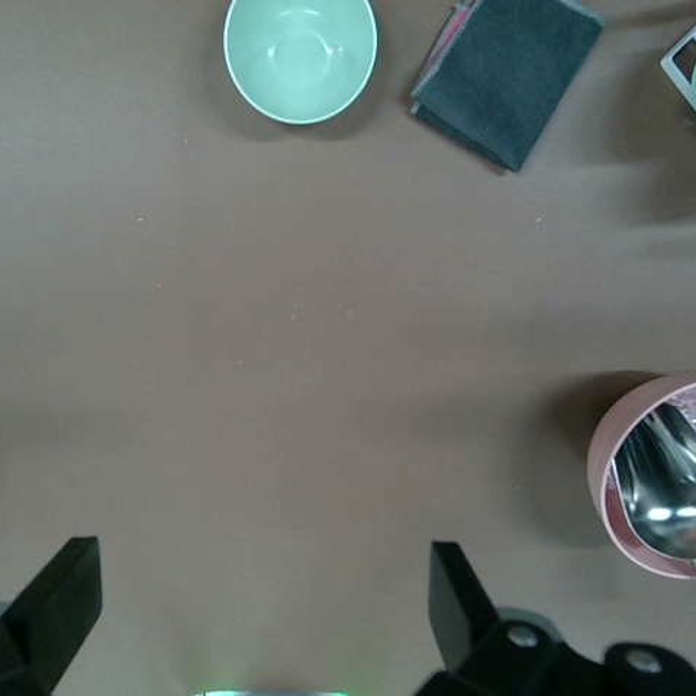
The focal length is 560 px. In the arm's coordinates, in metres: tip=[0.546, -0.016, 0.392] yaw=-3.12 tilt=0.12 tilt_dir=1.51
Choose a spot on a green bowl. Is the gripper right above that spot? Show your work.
Green bowl: pixel (300, 57)
Spot straight below the gripper: (294, 320)
Error right in the image ~ 0.010 m
Error up in the image ~ 0.228 m
Image right, in the arm's axes = (cos(yaw), sin(yaw)) = (cos(-3.12), sin(-3.12)) = (-1.000, -0.022)
Image up, in the arm's axes = (-sin(yaw), cos(yaw)) = (0.022, -1.000)
Move = error right * image right + error up * image up = 0.010 * (-1.000, -0.022) + 0.228 * (0.022, -1.000) = (-0.005, -0.228) m
Target = tip + move = (0.546, -0.016) + (-0.005, -0.228) = (0.541, -0.244) m
Length of the move = sqrt((-0.005)**2 + (-0.228)**2) = 0.228 m
Lined up (within 0.02 m)? 0.228 >= 0.02, so no
